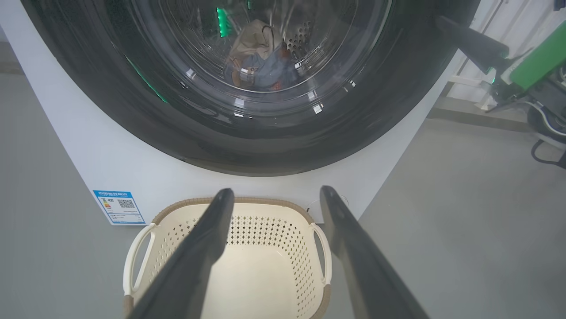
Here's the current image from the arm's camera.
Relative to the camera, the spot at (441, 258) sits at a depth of 52 centimeters.
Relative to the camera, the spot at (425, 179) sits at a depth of 78 centimeters.
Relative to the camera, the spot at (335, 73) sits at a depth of 31 centimeters.
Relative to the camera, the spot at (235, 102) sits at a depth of 32 centimeters.
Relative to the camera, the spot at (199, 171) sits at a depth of 37 centimeters.
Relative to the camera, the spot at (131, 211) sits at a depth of 41 centimeters.
